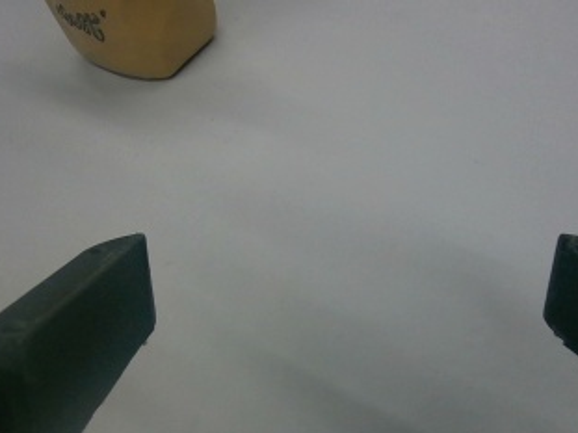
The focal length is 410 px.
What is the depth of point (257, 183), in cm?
17.2
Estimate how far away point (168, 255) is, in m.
0.156
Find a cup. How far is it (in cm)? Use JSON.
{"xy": [140, 38], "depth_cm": 19.2}
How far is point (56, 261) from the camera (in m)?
0.158
